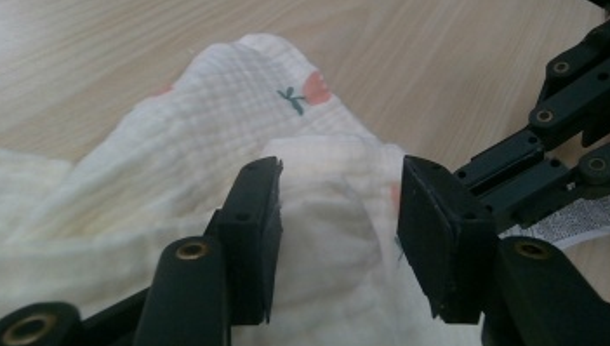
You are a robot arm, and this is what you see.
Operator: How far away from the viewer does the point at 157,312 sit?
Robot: Around 56 mm
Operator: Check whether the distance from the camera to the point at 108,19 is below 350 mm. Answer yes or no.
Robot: Yes
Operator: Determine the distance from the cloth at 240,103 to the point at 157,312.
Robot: Around 107 mm
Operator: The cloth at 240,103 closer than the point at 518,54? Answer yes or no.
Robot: Yes
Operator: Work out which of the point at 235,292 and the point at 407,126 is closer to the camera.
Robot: The point at 235,292
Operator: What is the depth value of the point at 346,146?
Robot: Around 144 mm
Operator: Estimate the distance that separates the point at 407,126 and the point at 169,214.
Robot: Around 121 mm
